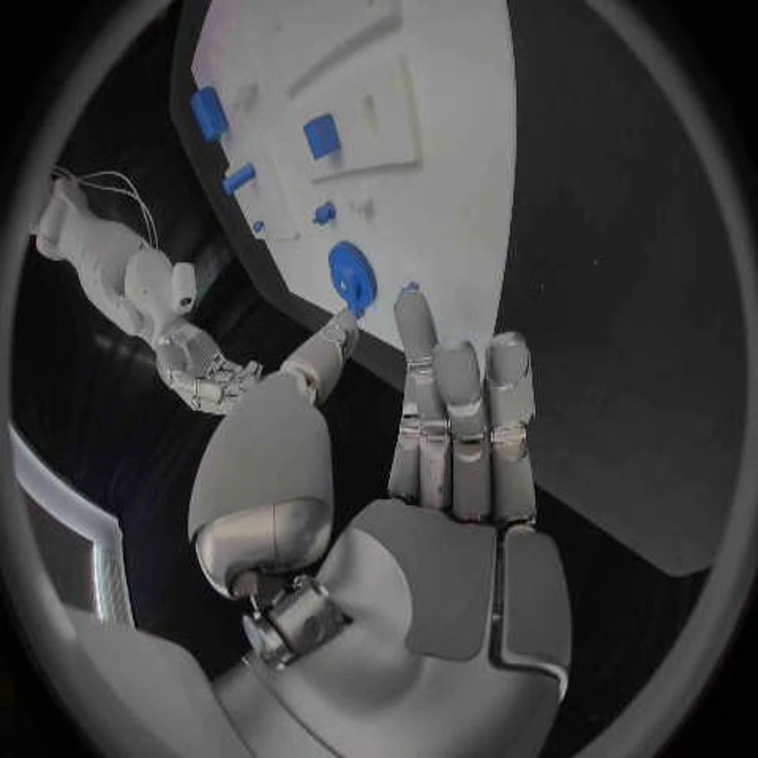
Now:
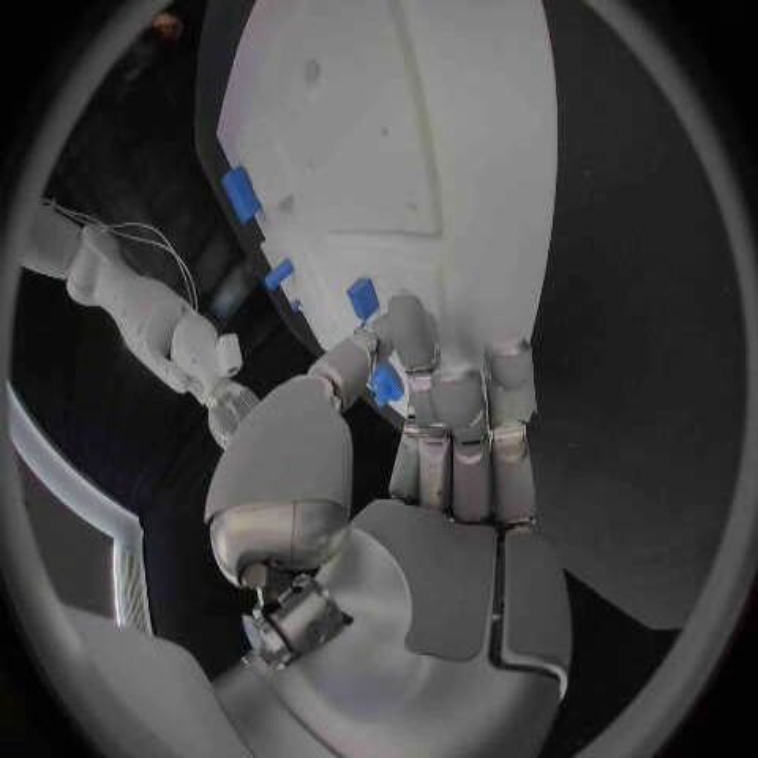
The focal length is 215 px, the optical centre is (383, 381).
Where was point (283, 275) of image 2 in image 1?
[242, 180]
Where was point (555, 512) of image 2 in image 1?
[574, 424]
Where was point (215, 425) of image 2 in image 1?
[163, 362]
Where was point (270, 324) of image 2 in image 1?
[245, 304]
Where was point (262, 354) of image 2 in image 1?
[237, 336]
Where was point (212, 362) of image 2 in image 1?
[166, 295]
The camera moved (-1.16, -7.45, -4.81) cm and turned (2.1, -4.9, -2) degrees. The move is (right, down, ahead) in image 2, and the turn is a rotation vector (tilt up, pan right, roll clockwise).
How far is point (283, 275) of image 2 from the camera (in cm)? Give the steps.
Same point in image 1: (242, 180)
Lens distortion: too large to triangulate
Depth ≈ 23.4 cm
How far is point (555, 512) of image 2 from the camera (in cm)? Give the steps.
Same point in image 1: (574, 424)
Lens distortion: too large to triangulate
Depth ≈ 17.3 cm
